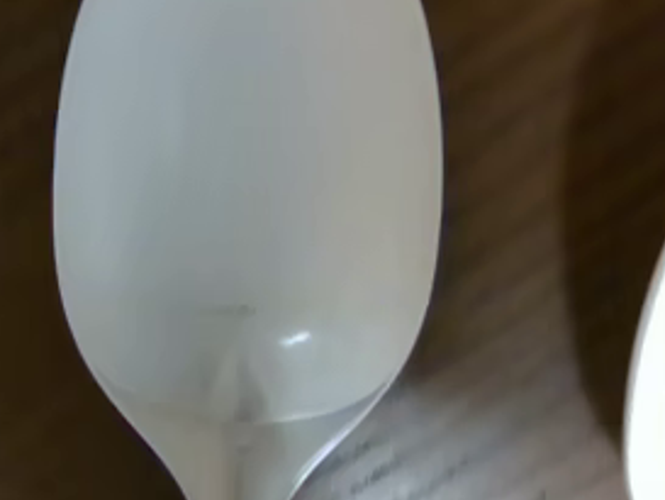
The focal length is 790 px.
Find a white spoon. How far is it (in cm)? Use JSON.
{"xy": [247, 130], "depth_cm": 7.3}
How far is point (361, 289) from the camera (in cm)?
7.9
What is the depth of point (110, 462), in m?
0.088
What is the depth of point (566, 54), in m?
0.072
